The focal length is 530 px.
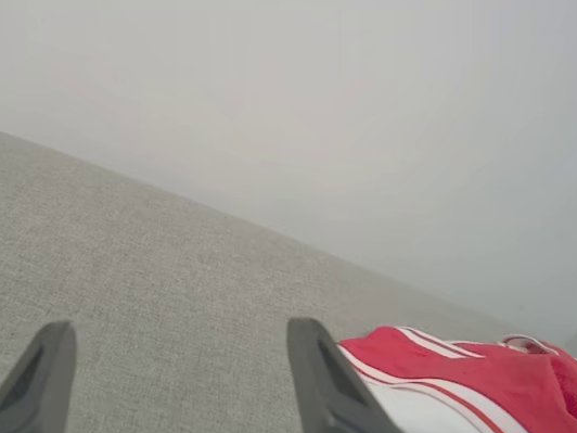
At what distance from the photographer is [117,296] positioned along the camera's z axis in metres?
0.303

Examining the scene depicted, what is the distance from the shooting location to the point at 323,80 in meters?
0.652

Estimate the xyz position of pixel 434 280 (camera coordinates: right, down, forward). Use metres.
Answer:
(0.202, 0.092, 0.798)

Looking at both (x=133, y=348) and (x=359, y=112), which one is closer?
(x=133, y=348)

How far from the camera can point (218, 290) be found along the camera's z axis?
13.88 inches

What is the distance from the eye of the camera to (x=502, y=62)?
660 mm

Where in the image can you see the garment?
(538, 414)

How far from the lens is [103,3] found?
587mm

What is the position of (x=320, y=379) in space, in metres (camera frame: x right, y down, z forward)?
(0.005, 0.026, 0.084)

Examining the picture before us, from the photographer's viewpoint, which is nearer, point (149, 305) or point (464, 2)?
point (149, 305)

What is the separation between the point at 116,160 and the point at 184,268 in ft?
1.185

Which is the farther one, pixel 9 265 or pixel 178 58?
pixel 178 58

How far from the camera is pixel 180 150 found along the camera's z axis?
2.214ft

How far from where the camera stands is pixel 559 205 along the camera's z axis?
2.475 feet

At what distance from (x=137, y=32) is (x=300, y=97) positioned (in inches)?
8.16

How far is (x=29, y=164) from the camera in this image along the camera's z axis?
0.412 metres

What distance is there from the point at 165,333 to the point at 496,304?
0.650 metres

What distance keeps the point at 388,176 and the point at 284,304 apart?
0.387m
